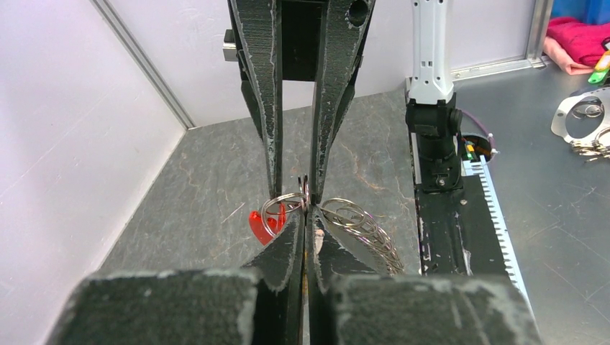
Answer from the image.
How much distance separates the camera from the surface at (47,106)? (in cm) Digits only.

67.2

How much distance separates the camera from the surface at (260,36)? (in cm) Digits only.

12.5

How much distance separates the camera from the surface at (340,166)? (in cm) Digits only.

69.3

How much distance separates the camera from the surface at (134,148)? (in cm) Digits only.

87.3

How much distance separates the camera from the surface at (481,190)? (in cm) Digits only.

54.0

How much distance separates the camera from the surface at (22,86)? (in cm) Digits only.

63.3

